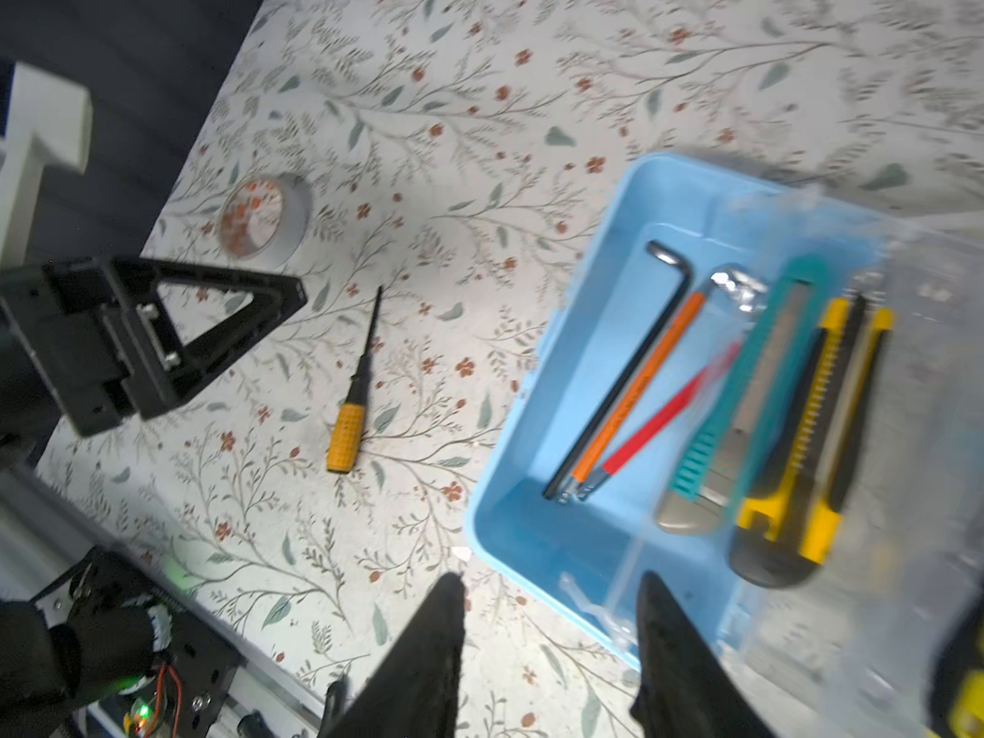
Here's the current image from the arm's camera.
### Is the teal knife at pixel x=740, y=395 located right of the jaws in this frame? True or false?
true

### Quick one: is the gripper right or left of the yellow-black knife at pixel x=805, y=434 in the frame?
left

